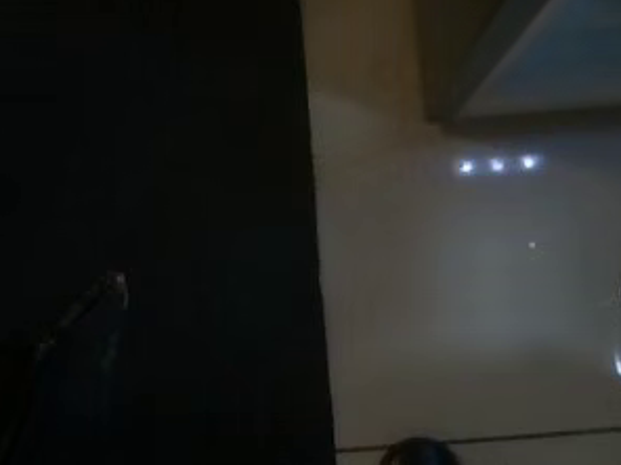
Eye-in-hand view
Compare the depth of pixel (22, 453) and pixel (347, 459); which is closer to the camera? Return JSON.
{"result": "pixel (22, 453)"}
What's the depth to pixel (382, 250), in mm? Return JSON.
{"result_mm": 637}
Please report the distance between the lens and pixel (510, 298). I need it in mm. Return JSON.
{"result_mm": 632}
Range to pixel (263, 158), in mm? Return JSON.
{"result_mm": 645}
How far is pixel (510, 298) away from pixel (347, 459), in mm? Return JSON.
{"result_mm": 168}
Tell me how far into the scene pixel (525, 413) sits, measured from the camera. I need it in mm. Return JSON.
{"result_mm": 622}
